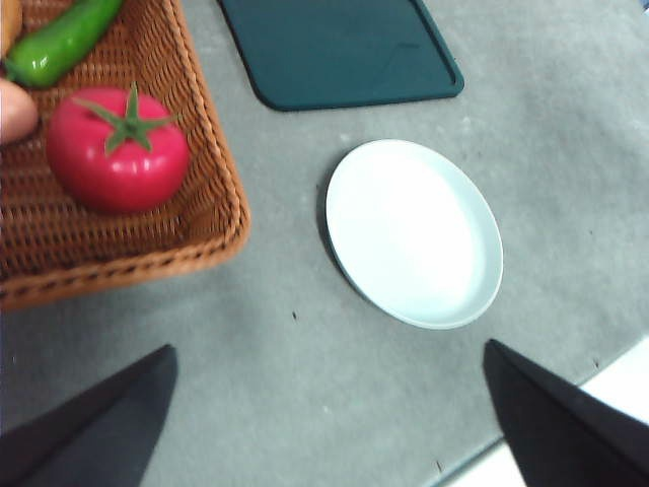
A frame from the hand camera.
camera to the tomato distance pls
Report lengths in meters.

0.273 meters.

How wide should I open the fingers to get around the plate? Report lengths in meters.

0.189 meters.

